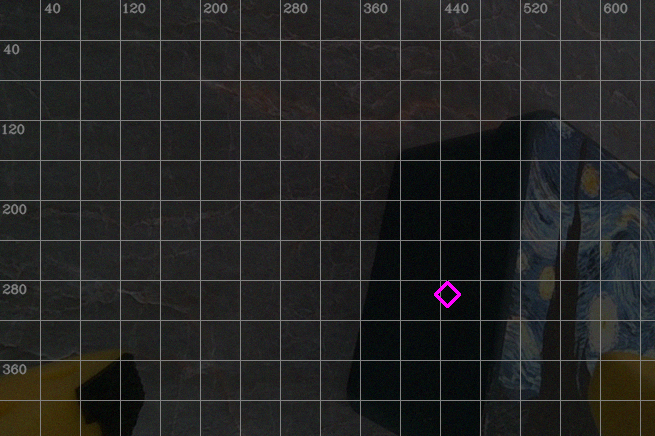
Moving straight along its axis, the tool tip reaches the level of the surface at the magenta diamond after 62 millimeters.
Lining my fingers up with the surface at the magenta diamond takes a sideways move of 29 millimeters right.
